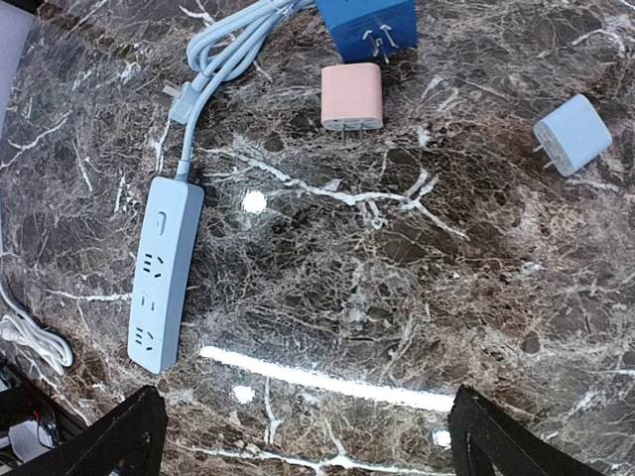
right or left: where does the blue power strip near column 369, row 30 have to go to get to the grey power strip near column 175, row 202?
left
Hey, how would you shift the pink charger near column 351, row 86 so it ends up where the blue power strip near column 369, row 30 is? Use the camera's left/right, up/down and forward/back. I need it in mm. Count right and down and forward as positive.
[+11, -35, -20]
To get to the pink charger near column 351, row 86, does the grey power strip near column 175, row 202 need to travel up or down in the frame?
up
